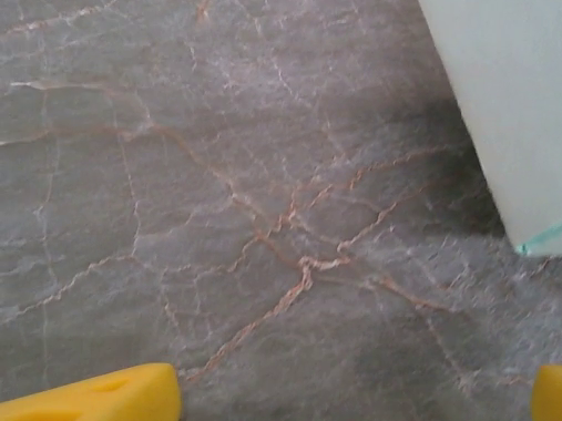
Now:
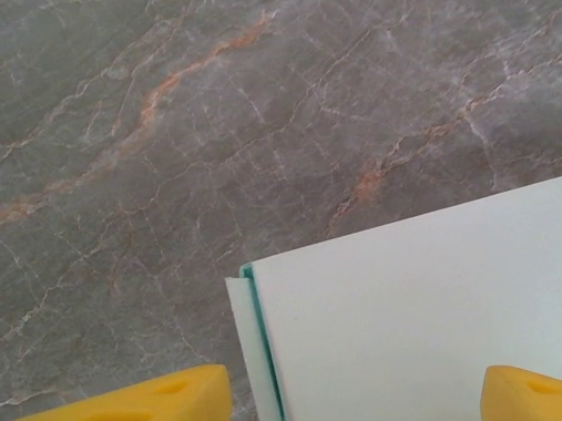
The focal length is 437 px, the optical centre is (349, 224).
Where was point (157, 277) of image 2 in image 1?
[258, 20]
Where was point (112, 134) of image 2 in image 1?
out of view
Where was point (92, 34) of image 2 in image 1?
out of view
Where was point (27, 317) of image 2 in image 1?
[84, 12]
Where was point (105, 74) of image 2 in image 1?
out of view
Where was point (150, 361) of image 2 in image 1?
[235, 89]
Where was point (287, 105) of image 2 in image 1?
out of view
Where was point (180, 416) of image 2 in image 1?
on the gripper
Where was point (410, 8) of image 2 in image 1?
out of view
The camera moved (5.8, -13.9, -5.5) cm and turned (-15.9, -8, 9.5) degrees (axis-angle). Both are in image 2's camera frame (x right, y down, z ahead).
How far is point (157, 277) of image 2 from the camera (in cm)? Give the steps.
In image 1: (258, 20)
Lens distortion: small
Corrected for the turn = (258, 20) rotated by (15.9, 8, -9.5) degrees = (261, -128)
Disparity in y = -128 - 277 = -405 px
Pixels from centre = -128 - 224 = -352 px
Depth = (focal length · move down - pixels from centre · move ahead) / disparity = (437 · (-13.9) - (-352) · (-5.5)) / (-405) = (-6074.3 - 1936) / (-405) = -8010.3 / (-405) = 19.8 cm
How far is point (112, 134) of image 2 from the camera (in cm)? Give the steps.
In image 1: out of view, so can't triangulate
Depth by eye ≈ 21.0 cm
